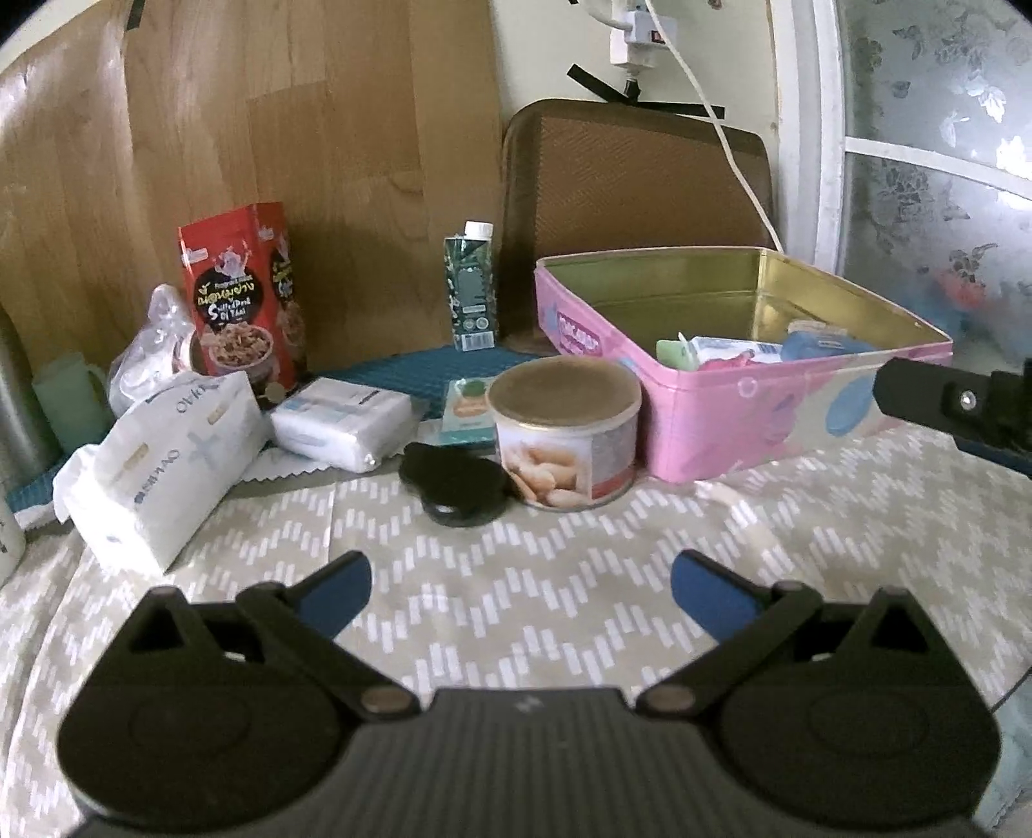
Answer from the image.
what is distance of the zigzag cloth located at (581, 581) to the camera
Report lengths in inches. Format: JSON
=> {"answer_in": 8.2}
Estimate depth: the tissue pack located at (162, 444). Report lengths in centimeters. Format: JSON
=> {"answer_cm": 23.3}
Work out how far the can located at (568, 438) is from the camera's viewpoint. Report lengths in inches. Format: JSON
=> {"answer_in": 8.9}
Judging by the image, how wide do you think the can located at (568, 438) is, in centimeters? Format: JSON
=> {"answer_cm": 7.3}
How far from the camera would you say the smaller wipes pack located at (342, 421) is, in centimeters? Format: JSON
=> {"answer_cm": 28.3}
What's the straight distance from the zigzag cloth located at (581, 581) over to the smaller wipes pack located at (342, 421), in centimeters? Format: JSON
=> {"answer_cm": 17.4}
